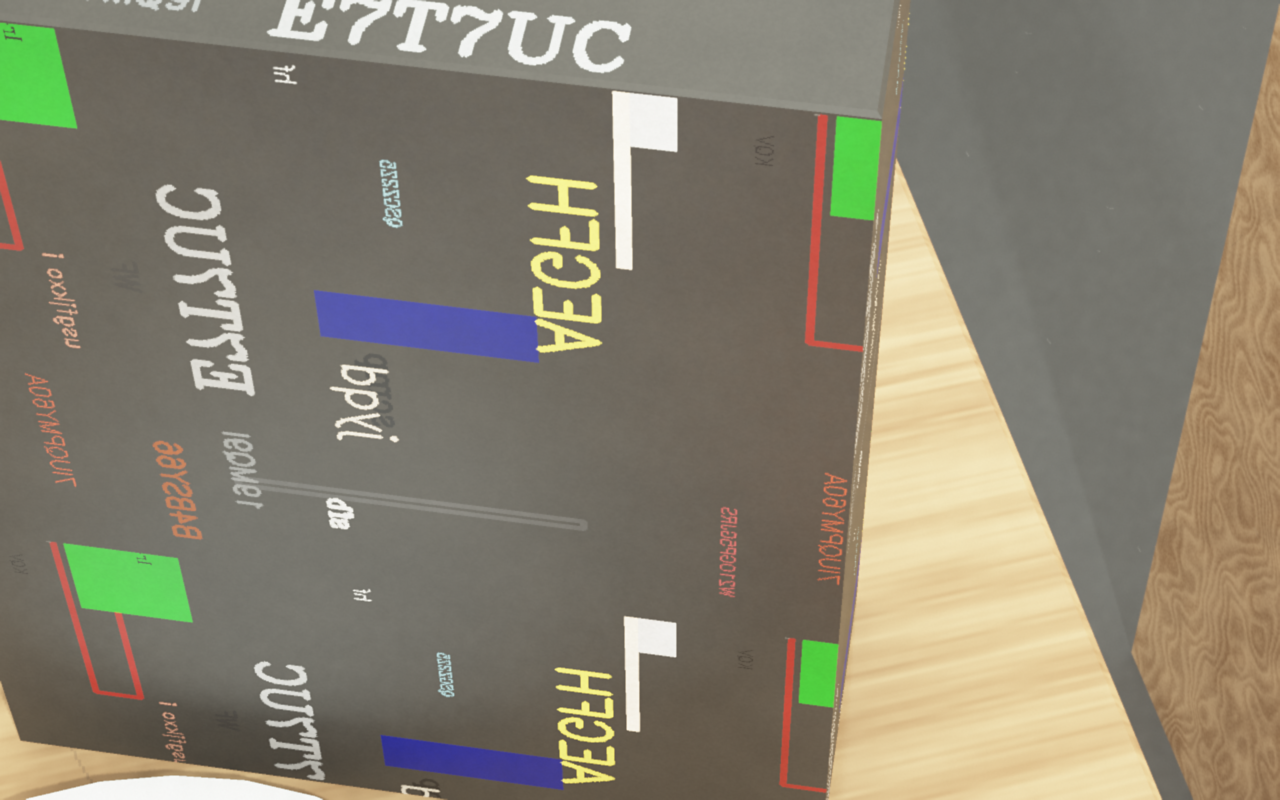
Depth of the spot at (897, 211) from the viewer? In millimetres, please. No need to be exact. Answer in a sentence. Answer: Its depth is about 696 millimetres.
How distant is the spot at (341, 769) from the spot at (727, 501)? In millimetres, please. No need to be exact. Tell me briefly. Answer: Just about 134 millimetres.
What depth would a depth sensor at the camera report for the spot at (1065, 704)? In millimetres, please. No need to be exact. Answer in a sentence. Answer: The depth is 613 millimetres.
What's the length of the vector from the spot at (791, 710) to the spot at (869, 126)? In millimetres, please. No need to be exact. Answer in a sentence. Answer: That's roughly 161 millimetres.
The spot at (791, 710) is how far from the camera? In millimetres, please. No need to be exact. Tell me briefly. Answer: Approximately 552 millimetres.
From this vantage point, how far off is the spot at (727, 501)? In millimetres, please. No need to be exact. Tell me briefly. Answer: Maybe 502 millimetres.
Given the spot at (869, 126) and the spot at (225, 402), return the one closer to the camera. Tell me briefly. Answer: The spot at (869, 126), it seems.
Let me know the depth of the spot at (341, 769). In millimetres, please. No need to be exact. Tell me briefly. Answer: 597 millimetres.
